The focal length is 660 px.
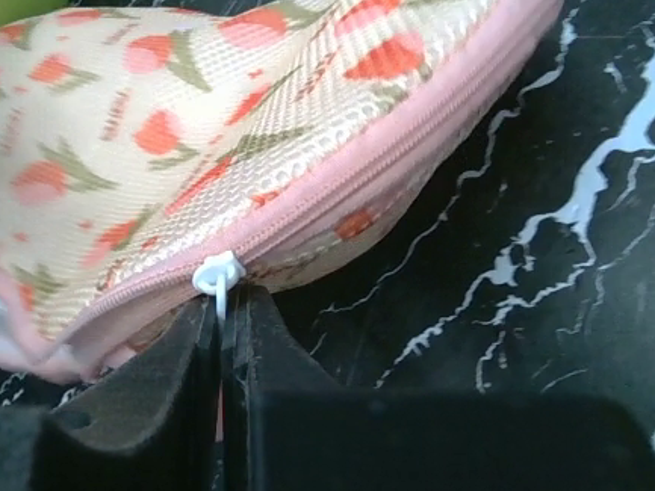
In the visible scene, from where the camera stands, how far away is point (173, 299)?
0.14 metres

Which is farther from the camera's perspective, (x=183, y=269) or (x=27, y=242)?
(x=27, y=242)

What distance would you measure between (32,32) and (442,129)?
0.725ft

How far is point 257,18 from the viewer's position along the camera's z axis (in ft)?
0.83

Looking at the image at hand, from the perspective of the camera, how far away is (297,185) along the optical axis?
0.13m

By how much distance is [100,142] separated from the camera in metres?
0.24

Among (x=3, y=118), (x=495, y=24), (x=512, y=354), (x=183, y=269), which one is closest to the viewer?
(x=183, y=269)

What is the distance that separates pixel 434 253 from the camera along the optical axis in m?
0.23

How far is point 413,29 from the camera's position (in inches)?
6.26

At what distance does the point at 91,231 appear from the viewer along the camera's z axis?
0.716 feet

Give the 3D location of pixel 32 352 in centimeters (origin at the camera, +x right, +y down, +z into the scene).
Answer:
(-9.1, 3.3, 19.4)

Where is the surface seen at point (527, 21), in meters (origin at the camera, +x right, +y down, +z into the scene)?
(0.046, -0.052, 0.155)

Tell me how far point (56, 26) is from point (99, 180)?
3.81 inches

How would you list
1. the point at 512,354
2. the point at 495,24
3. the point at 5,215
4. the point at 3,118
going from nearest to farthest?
the point at 495,24
the point at 512,354
the point at 5,215
the point at 3,118

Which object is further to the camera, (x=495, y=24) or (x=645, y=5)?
(x=645, y=5)

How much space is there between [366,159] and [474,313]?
0.10m

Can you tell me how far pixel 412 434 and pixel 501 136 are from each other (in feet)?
0.69

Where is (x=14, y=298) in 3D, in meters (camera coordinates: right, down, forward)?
(-0.104, 0.018, 0.209)

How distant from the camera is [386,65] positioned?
0.500ft

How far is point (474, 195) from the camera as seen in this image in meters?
0.23

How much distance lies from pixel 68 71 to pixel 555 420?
268mm

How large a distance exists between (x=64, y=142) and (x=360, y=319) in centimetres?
13.2

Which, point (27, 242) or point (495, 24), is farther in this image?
point (27, 242)
